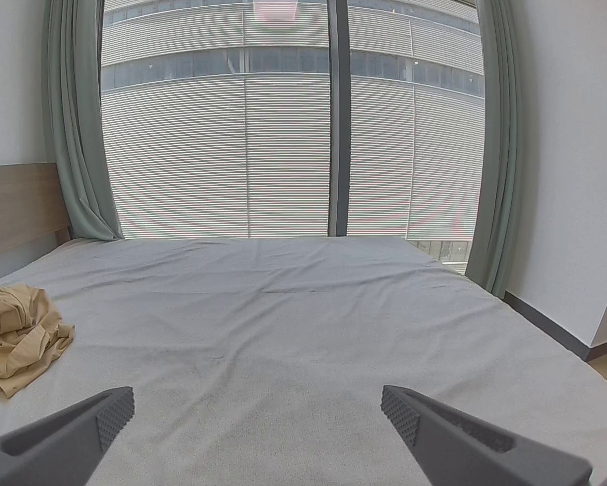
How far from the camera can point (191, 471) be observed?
0.857 feet

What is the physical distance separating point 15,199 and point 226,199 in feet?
3.689

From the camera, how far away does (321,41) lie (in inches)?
54.31

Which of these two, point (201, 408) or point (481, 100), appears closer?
point (201, 408)

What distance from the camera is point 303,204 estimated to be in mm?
1590

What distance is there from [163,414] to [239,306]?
380mm

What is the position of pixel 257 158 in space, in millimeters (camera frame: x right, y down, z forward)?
(-250, -475, 1472)

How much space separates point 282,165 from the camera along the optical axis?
151.0cm

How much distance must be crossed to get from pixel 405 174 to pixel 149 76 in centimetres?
156.8

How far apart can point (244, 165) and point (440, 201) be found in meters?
1.197

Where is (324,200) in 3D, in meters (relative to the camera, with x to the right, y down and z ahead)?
(0.127, -0.254, 1.607)

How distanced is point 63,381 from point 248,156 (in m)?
1.349

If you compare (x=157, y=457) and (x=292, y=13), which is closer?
(x=157, y=457)

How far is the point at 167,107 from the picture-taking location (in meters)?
1.296

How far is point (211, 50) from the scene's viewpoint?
127.3cm

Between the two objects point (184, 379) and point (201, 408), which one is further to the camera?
point (184, 379)

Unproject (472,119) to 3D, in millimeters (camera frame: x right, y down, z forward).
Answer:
(1073, -759, 1499)

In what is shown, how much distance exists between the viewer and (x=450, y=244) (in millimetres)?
1678

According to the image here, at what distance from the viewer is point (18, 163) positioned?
2.892 feet

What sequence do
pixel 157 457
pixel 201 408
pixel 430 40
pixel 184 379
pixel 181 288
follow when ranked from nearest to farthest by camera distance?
pixel 157 457 → pixel 201 408 → pixel 184 379 → pixel 181 288 → pixel 430 40

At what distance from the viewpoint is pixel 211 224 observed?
1503 millimetres

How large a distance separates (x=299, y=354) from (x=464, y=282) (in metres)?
0.736

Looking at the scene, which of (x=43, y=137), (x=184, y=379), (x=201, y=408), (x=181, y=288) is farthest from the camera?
(x=43, y=137)
